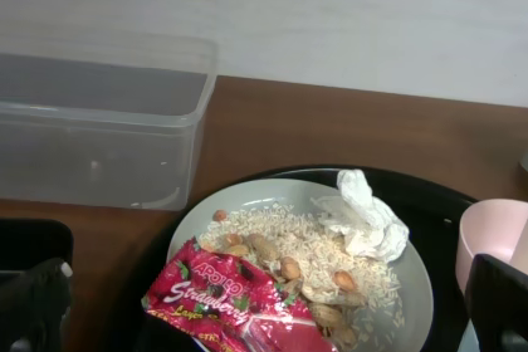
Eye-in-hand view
Robot hand: nearer to the white plate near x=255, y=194 or to the red wrapper? Reply in plain English. Pretty sure it's the red wrapper.
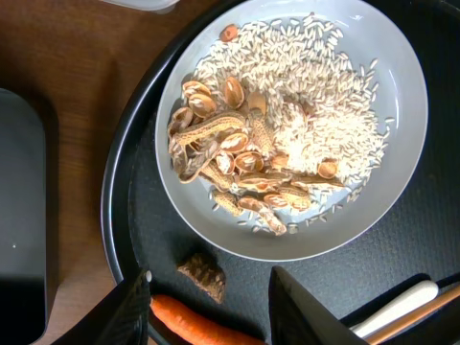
Robot hand: nearer to the carrot near x=209, y=330 or to the round tray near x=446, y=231? Reply in plain English. Pretty sure it's the carrot.
